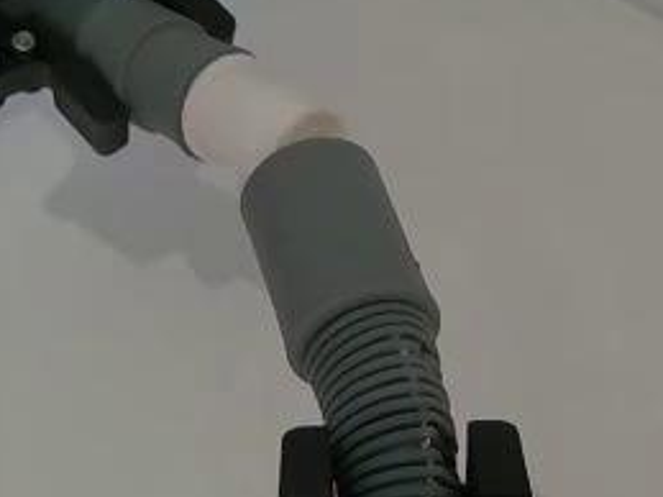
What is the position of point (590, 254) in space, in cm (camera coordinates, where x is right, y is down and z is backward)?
(9.6, 0.3, -37.1)

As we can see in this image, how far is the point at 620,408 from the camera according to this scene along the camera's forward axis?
32.0 centimetres

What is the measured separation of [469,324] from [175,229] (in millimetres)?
123

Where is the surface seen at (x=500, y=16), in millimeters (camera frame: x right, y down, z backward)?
(80, -109, -487)

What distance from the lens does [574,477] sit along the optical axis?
30.3 cm

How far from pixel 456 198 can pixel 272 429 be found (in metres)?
0.128

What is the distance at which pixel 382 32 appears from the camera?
1.592ft

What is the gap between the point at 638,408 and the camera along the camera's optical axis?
319 millimetres

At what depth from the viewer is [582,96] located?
43.9 centimetres

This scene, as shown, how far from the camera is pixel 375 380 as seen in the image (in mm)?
170

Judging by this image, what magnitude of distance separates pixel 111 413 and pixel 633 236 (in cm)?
20.0

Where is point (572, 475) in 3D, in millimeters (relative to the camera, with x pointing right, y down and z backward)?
(74, 70, -303)

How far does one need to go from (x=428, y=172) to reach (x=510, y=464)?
0.845ft

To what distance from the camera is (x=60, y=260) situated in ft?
1.276

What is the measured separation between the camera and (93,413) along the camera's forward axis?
1.092 feet

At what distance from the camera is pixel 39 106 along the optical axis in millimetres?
461

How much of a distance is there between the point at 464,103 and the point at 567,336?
0.137 meters

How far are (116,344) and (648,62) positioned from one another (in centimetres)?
26.6
